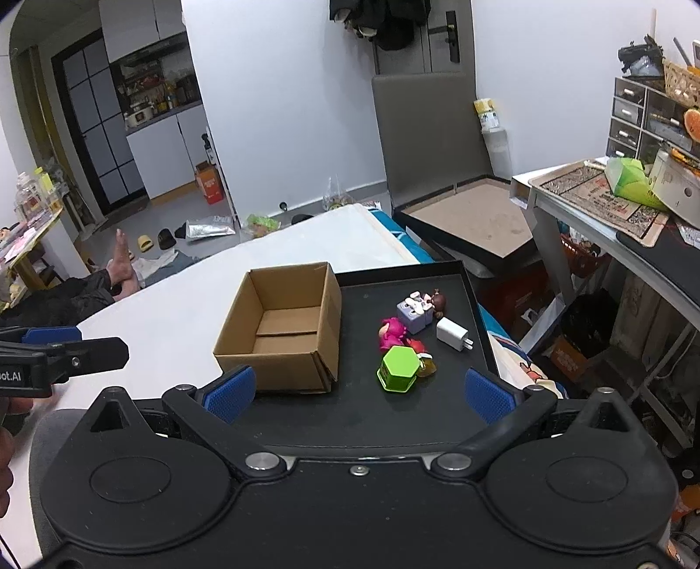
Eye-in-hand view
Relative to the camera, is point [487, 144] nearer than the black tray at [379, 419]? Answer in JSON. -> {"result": false}
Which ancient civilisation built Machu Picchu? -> The Inca
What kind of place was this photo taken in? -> It was taken in a cluttered indoor room with white walls.
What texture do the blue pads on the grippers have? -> The blue pads have a ridged texture.
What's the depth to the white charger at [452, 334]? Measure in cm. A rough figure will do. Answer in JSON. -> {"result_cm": 48}
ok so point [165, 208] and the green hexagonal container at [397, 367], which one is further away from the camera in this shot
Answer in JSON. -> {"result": "point [165, 208]"}
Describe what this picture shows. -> A robot's dark gripper arms with blue pads reach toward an open cardboard box and a few small colourful items on a black tray, in a cluttered room.
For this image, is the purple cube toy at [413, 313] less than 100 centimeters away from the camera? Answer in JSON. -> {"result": true}
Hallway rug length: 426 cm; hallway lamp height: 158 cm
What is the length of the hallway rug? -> The hallway rug is 426 cm long.
